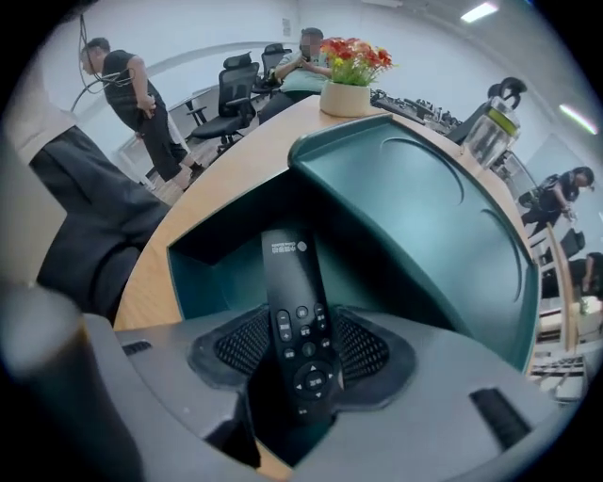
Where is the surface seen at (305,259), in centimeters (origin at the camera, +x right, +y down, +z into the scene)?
(0.3, 1.6, 10.5)

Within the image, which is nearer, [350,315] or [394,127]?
[350,315]

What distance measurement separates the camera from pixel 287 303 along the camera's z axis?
0.096 m

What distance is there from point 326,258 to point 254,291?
0.076 meters

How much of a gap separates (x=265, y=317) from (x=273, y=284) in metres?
0.024

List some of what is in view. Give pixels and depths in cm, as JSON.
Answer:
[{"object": "remote control", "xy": [293, 293], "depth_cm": 9.9}]

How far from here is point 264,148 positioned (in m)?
0.235

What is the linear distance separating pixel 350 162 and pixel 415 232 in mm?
66

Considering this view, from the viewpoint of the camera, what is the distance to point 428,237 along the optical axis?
69 mm

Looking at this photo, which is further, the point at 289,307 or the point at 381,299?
the point at 381,299

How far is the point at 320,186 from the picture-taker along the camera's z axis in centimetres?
9.0

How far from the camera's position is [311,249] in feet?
0.352

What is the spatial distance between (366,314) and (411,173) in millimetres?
110

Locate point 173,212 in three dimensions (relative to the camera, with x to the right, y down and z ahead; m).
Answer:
(-0.204, -0.042, 0.179)

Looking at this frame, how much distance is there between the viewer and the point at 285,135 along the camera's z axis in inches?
9.99

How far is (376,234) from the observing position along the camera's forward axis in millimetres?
75

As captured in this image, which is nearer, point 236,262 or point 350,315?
point 350,315

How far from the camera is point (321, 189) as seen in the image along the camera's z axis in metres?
0.091
